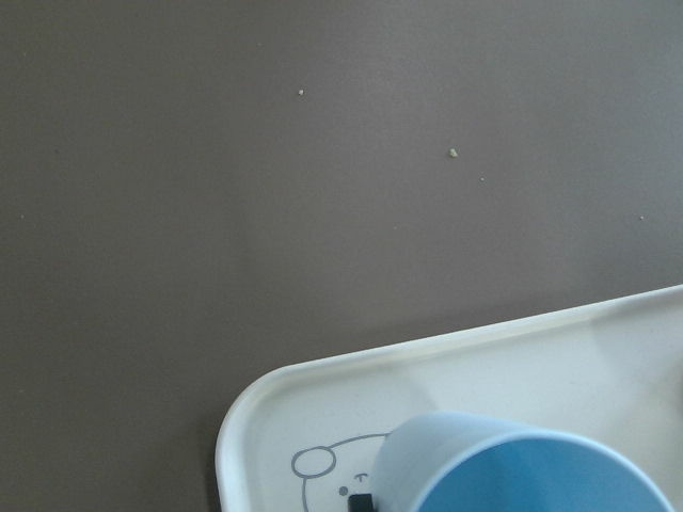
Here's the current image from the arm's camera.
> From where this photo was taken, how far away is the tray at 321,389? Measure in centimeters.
~21.5 centimeters
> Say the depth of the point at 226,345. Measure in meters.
~0.213 meters
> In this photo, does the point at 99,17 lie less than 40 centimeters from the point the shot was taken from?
yes
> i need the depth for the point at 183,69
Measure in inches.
~9.1 inches
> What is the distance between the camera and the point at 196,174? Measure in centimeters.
~22.3 centimeters
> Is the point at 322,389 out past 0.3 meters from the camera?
no
